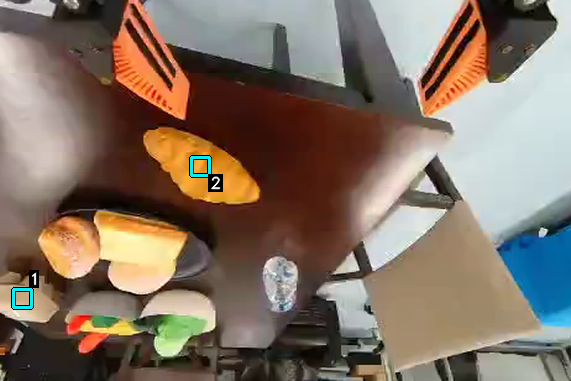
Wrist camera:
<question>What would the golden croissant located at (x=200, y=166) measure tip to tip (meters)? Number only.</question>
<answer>0.136</answer>
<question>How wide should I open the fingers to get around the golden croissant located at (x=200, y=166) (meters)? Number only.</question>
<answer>0.063</answer>
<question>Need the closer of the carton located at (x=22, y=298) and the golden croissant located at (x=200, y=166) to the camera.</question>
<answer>golden croissant</answer>
